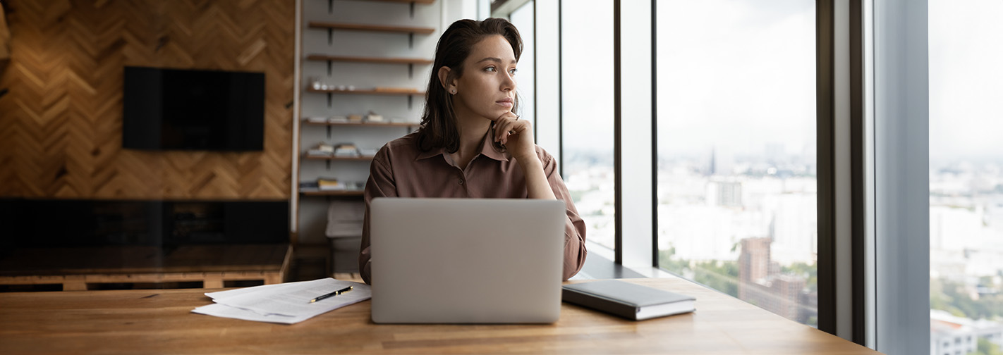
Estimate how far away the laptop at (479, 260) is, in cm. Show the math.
Edge pixels: (369, 260), (564, 260)
Actual span ≈ 29.6 cm
Span in the image = 564 − 369 = 195 px
Focal length ≈ 630 px
Distance = focal length × actual span / span in the image = 630 × 29.6 / 195 = 95.6 cm
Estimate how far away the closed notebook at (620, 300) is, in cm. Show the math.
Edge pixels: (564, 284), (689, 312)
Actual span ≈ 22.7 cm
Span in the image = √((689 − 564)² + (312 − 284)²) = 128 px
Distance = focal length × actual span / span in the image = 630 × 22.7 / 128 = 111.7 cm
